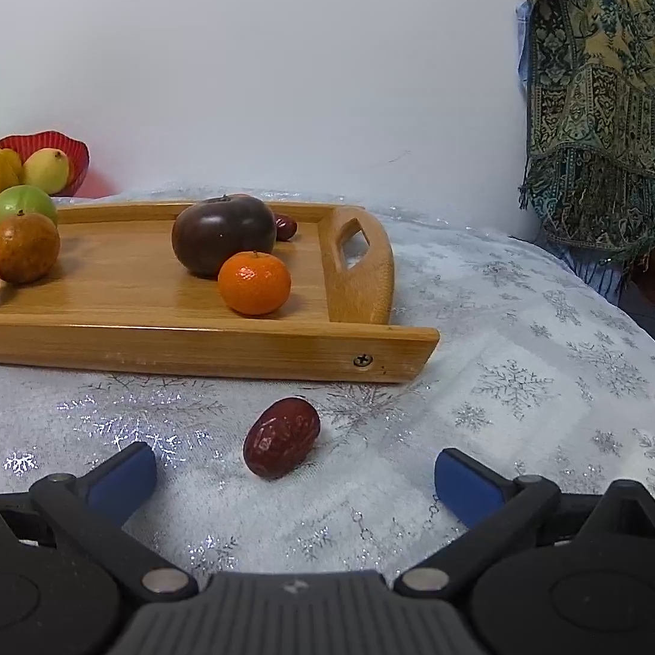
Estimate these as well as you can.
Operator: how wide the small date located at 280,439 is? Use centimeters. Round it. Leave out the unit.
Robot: 2
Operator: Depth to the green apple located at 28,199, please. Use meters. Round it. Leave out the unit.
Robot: 0.28
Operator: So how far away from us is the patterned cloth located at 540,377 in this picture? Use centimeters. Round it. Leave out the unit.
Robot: 21
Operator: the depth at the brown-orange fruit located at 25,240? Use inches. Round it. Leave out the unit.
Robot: 10
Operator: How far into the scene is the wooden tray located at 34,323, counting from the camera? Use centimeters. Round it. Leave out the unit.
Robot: 18
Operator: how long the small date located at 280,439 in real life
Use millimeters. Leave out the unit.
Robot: 31
